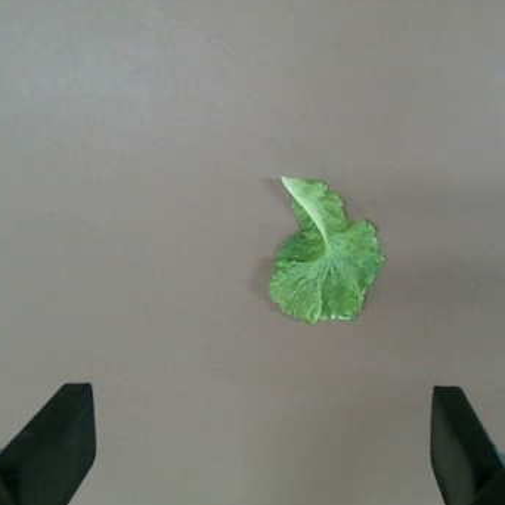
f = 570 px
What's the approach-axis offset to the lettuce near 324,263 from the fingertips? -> 44.4 cm.
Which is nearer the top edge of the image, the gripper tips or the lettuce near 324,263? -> The lettuce near 324,263.
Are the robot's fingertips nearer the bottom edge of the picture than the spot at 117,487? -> No.
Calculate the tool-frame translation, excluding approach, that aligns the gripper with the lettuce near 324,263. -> 3.7 cm to the right; 4.2 cm down.
